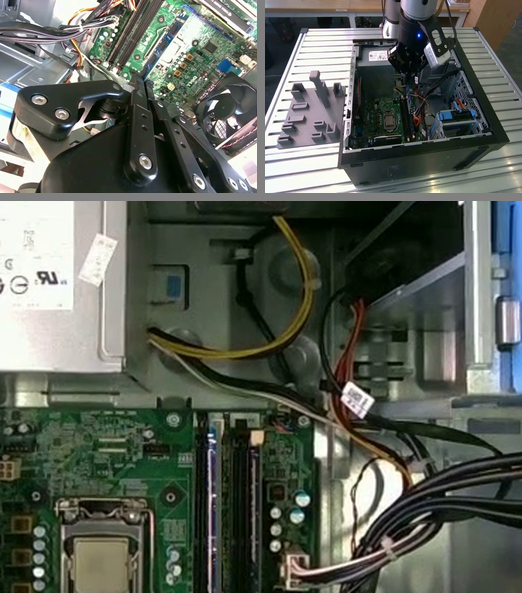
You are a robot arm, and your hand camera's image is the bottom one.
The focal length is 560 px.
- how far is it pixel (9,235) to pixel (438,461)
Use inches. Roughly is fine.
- 9 in.
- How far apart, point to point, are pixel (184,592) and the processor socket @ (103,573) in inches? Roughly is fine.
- 2 in.
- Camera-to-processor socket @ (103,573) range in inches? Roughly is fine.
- 12 in.
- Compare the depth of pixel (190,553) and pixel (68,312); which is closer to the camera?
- Pixel (68,312).
